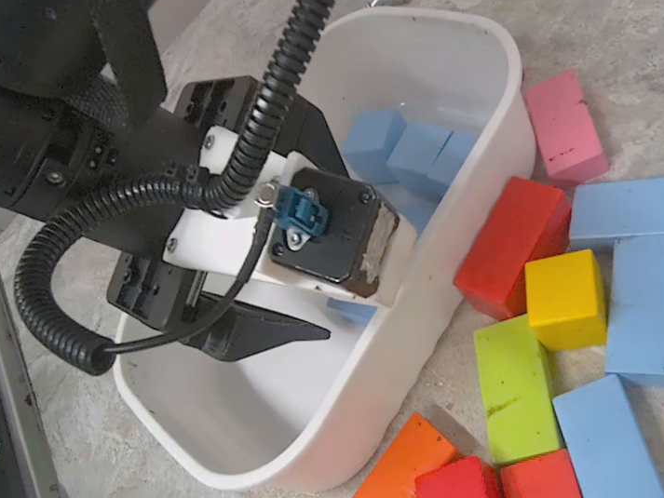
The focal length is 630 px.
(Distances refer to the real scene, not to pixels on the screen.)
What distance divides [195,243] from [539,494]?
0.544ft

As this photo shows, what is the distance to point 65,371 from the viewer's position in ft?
1.64

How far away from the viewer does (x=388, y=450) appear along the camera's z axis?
291 millimetres

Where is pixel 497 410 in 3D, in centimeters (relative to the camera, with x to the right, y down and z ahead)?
(7.5, 6.7, 27.0)

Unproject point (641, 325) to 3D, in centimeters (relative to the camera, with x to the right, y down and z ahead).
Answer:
(13.2, 3.1, 25.1)

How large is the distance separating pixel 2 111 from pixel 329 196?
10.8 centimetres

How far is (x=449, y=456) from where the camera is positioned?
0.27 m

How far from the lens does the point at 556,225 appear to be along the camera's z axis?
28.7cm

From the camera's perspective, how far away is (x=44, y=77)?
20.1 cm

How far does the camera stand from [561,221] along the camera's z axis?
0.29 m

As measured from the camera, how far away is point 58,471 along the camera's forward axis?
448 mm

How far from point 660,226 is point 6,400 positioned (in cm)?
48.6

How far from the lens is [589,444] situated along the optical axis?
240 mm

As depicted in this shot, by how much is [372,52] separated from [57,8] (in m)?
0.24

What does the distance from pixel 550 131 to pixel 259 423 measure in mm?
222

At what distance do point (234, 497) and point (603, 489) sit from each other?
0.20m

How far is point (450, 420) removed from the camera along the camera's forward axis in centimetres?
29.7

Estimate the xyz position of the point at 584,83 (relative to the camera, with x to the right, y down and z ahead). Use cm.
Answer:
(14.6, -8.8, 34.5)
